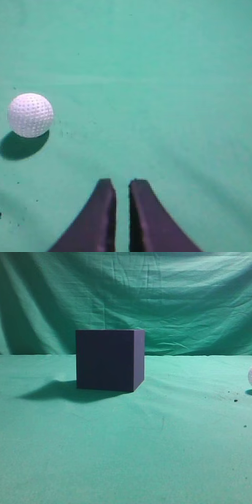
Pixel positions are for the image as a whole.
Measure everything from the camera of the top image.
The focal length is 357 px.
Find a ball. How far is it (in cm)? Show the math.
Position in the image: (31, 114)
Opposite edges: (7, 115), (53, 115)
Span in the image = 53 - 7 = 46 px
True span ≈ 3.9 cm
Depth = focal length * true span / span in the image = 357 * 3.9 / 46 = 30.3 cm
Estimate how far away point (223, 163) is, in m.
0.292
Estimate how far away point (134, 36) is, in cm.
46.2
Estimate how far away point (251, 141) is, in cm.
30.8
